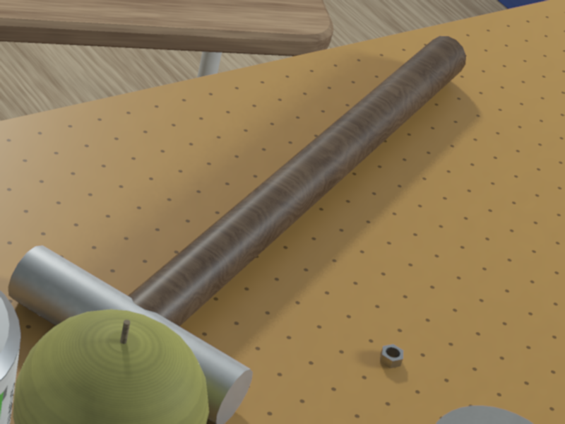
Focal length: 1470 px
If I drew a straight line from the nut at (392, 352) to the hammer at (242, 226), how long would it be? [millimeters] 90 mm.
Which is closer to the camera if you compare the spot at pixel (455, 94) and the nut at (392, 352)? The nut at (392, 352).
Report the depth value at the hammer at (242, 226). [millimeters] 680 mm.
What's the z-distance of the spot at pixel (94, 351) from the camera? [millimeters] 539 mm.
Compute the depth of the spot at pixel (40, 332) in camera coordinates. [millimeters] 637 mm.
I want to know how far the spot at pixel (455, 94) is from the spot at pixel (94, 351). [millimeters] 375 mm.
